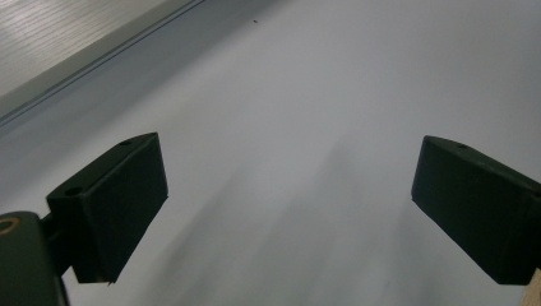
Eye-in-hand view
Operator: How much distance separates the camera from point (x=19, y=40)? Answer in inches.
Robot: roughly 6 in
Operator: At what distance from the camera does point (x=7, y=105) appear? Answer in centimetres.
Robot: roughly 14 cm
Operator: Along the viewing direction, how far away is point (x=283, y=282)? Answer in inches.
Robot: roughly 4 in
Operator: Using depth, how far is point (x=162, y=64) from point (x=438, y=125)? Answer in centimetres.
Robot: roughly 17 cm
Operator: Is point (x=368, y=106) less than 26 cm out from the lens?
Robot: yes
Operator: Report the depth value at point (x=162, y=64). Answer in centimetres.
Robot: roughly 17 cm
